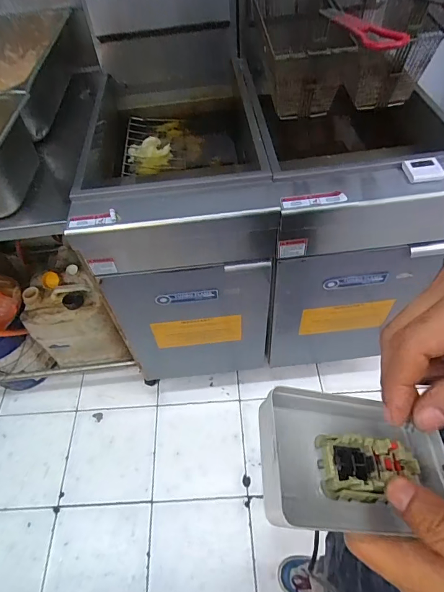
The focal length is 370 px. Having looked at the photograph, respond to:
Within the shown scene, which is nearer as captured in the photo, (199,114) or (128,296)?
(128,296)

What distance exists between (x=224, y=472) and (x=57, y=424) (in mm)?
611

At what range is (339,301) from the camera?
941 mm

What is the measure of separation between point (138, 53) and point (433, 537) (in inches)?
45.60

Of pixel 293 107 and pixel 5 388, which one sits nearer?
pixel 293 107

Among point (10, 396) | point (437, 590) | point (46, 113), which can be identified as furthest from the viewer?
point (10, 396)

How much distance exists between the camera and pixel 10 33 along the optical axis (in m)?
1.064

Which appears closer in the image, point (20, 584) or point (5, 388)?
point (20, 584)

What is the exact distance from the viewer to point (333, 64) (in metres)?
0.708

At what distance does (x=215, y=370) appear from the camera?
1.228 metres

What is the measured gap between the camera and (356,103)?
81.8cm

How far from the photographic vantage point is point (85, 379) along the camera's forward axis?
142.4 cm

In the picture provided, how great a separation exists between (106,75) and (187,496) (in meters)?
1.286

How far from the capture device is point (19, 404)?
137.0 centimetres

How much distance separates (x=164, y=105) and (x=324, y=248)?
686 millimetres

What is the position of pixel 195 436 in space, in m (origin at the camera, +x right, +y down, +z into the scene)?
(-0.091, 0.474, 1.279)

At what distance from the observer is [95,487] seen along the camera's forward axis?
3.926ft

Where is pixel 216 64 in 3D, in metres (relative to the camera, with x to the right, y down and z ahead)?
(-0.018, -0.711, 1.085)

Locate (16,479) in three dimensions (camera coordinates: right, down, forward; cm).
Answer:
(-67.5, 59.9, 122.3)

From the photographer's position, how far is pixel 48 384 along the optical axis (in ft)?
4.650

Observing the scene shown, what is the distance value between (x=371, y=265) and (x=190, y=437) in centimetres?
83.5

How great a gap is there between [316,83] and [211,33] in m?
0.405

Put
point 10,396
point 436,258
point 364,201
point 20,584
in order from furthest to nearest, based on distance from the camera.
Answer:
1. point 10,396
2. point 20,584
3. point 436,258
4. point 364,201
